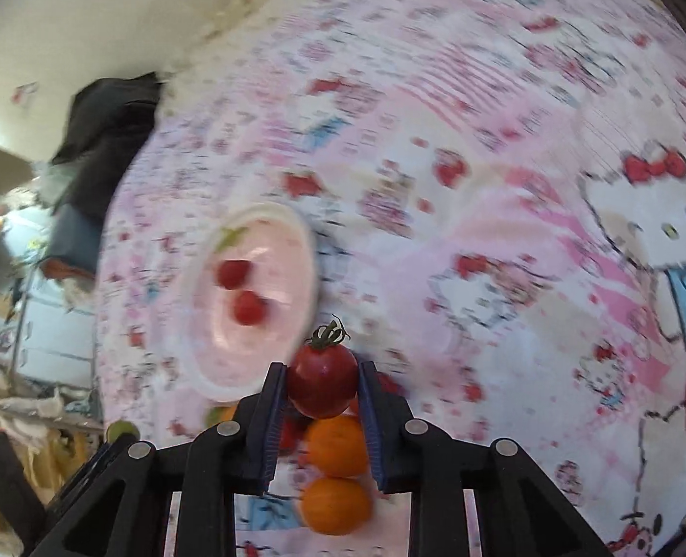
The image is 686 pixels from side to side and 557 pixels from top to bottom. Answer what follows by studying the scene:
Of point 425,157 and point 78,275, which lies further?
point 78,275

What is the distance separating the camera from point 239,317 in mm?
263

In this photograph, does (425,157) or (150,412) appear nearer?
(425,157)

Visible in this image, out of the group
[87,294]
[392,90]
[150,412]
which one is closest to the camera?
[392,90]

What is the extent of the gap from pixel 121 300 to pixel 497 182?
1.743 ft

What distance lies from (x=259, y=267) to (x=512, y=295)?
0.23 meters

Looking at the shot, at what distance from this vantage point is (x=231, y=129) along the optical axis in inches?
16.97

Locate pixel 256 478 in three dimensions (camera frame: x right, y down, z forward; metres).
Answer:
(-0.020, 0.047, 0.058)

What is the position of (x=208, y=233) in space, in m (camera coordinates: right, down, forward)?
(-0.167, -0.058, 0.348)

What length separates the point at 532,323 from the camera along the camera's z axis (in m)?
0.14

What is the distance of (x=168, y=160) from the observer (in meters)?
0.54

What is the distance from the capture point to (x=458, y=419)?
149 millimetres

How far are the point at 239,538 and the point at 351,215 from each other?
290 mm

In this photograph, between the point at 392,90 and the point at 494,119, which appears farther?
the point at 392,90

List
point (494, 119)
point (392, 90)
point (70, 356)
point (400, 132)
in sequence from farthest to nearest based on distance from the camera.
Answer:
point (70, 356) > point (392, 90) > point (400, 132) > point (494, 119)

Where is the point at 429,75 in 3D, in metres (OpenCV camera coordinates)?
(0.083, -0.188, 0.226)

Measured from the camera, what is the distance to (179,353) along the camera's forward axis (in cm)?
28.8

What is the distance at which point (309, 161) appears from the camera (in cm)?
27.6

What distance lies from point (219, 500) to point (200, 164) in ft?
1.70

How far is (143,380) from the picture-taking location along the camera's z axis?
34.3cm

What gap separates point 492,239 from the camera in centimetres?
17.2

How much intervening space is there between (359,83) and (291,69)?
175mm

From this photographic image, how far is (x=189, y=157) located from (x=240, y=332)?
392 millimetres
